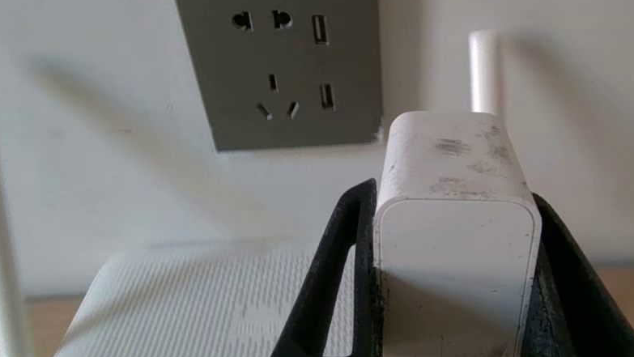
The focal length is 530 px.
### The adapter @ (455, 266) vs the router @ (179, 330): is the first one farther from the camera? Answer yes or no.
No

### the depth at the wall socket @ (277, 51)?
242 millimeters

### Depth reading at the spot at (325, 110)?
257 millimeters

### Which is farther from the spot the photo was taken from, the spot at (248, 53) or the spot at (151, 218)?
The spot at (151, 218)

### Does the spot at (109, 108) lie farther from the camera than the spot at (577, 5)? Answer yes or no.
Yes

### Tell me the distance from the viewpoint to the spot at (193, 97).
269 millimeters

